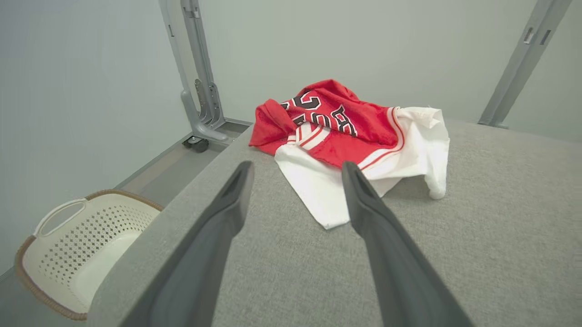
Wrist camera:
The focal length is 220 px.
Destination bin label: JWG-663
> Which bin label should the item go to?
JWG-663
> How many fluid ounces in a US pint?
16 fluid ounces
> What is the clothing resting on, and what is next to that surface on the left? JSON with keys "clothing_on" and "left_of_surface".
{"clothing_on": "grey surface", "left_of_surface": "cream basket"}
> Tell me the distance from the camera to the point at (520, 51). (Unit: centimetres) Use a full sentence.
The camera is separated from the point at (520, 51) by 53.1 cm.
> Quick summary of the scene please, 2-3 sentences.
A gripper with two dark fingers is over a grey surface that has a crumpled piece of clothing on it. A perforated basket sits off to the left, beside the surface. Pale panels and metal posts are in the background.
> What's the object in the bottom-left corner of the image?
It's a cream perforated basket with a brownish rim.
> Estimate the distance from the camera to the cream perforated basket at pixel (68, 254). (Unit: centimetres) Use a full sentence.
The cream perforated basket at pixel (68, 254) appears at a camera distance of 49.5 cm.
